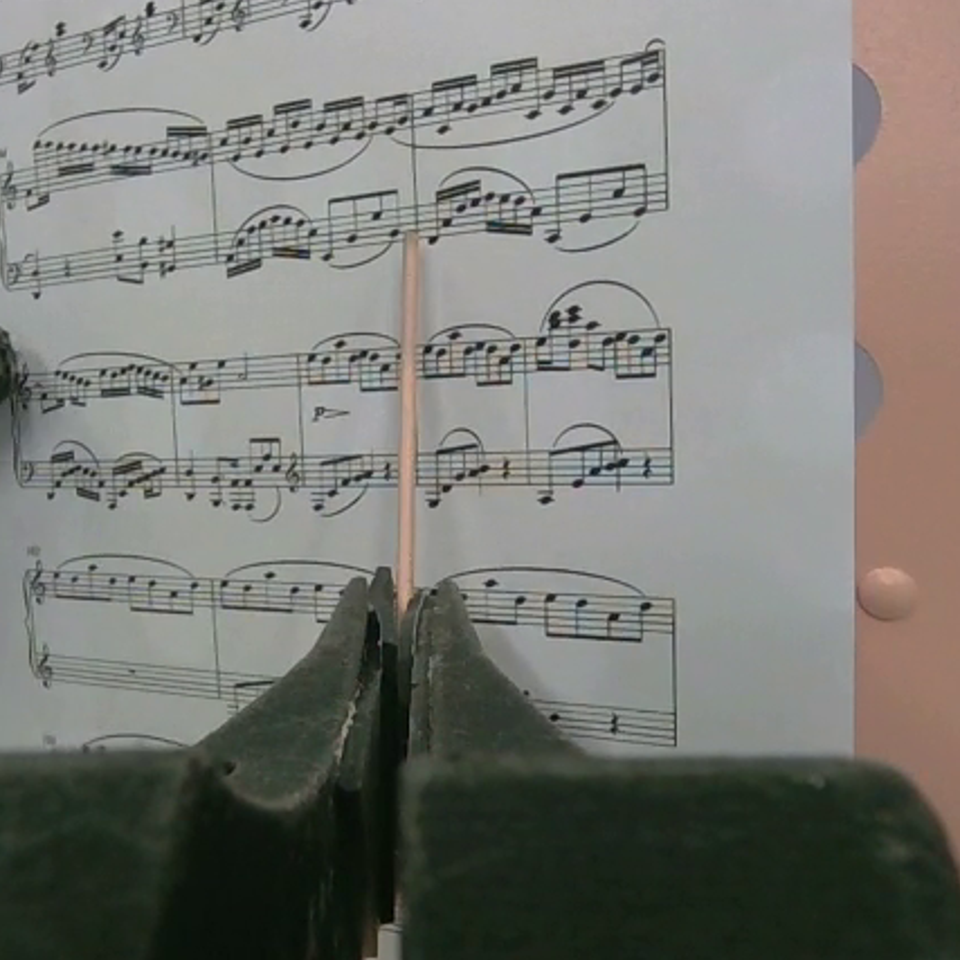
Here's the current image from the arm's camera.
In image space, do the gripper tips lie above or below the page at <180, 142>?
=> In the photo, the gripper tips are below the page at <180, 142>.
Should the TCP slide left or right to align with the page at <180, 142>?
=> Hmm, left.
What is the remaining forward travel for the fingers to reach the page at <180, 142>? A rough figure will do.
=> About 9 cm, forward only.
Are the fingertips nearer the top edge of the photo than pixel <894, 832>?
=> Yes.
